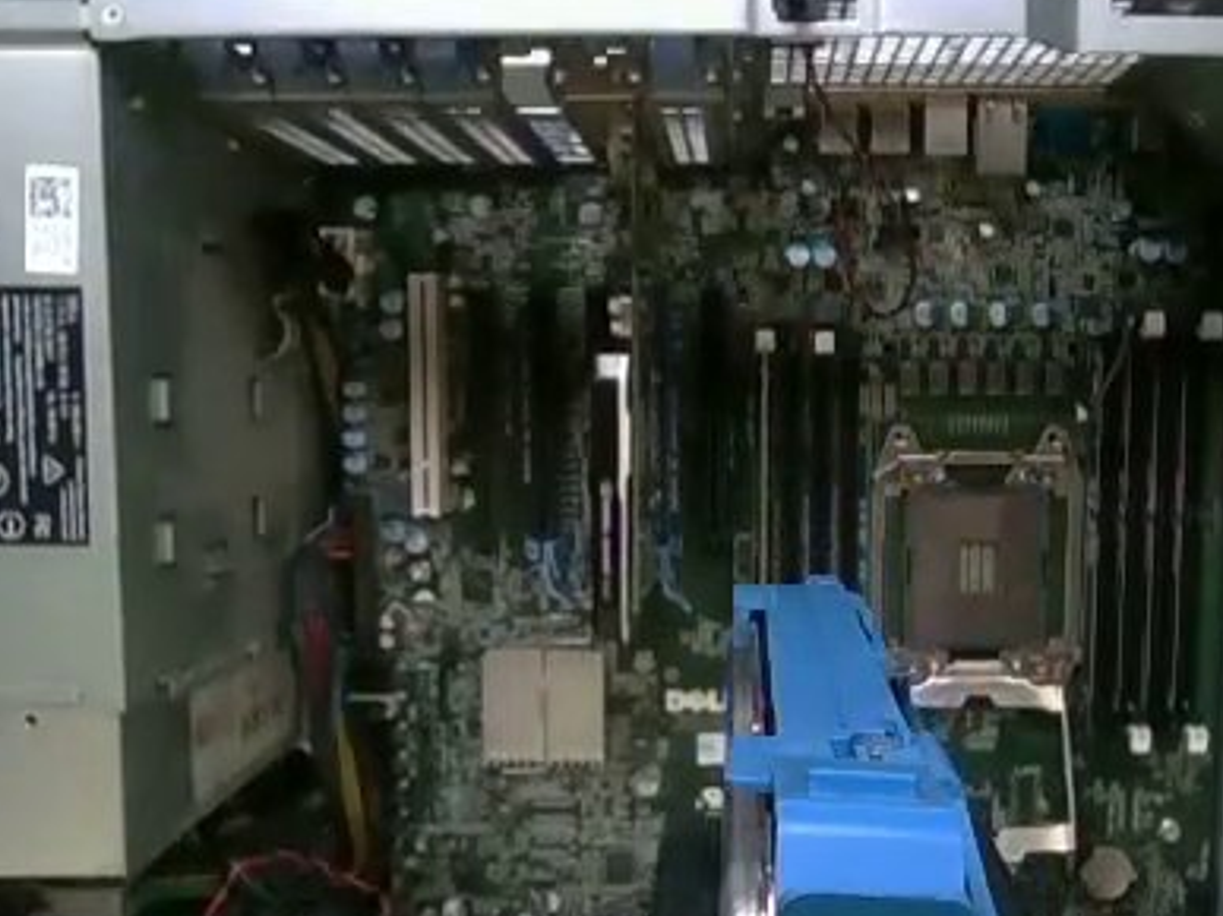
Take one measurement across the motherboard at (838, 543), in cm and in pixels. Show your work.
True size ~ 31.2 cm
Endpoints: (358, 566), (1220, 525)
Apparent size = sqrt((1220 - 358)**2 + (566 - 525)**2) = 863 px
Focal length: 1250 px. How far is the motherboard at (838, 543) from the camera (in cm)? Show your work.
Depth = focal length * true size / apparent size = 1250 * 31.2 / 863 = 45.2 cm
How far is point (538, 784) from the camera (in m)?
0.462
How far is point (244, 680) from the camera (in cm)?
38.7
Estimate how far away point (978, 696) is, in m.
0.448
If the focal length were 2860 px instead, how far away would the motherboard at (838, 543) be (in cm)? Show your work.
Depth = focal length * true size / apparent size = 2860 * 31.2 / 863 = 103.4 cm
